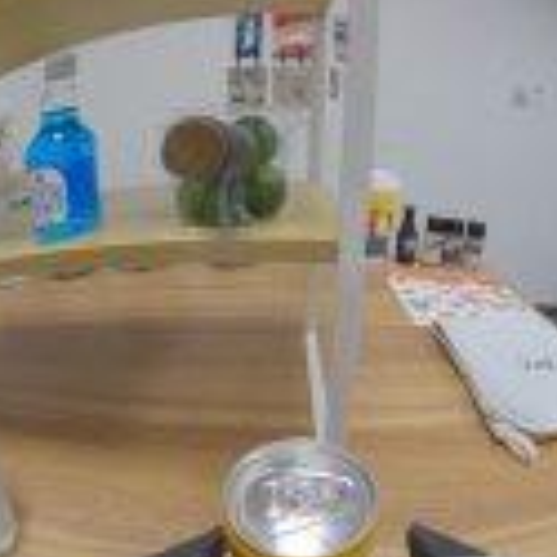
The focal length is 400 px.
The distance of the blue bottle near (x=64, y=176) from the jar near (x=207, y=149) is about 0.101 metres.
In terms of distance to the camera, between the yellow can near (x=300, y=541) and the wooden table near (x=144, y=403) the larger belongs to the wooden table.
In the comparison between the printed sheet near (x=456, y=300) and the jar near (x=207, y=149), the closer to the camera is the jar.
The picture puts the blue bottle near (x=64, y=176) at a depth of 0.162 metres.
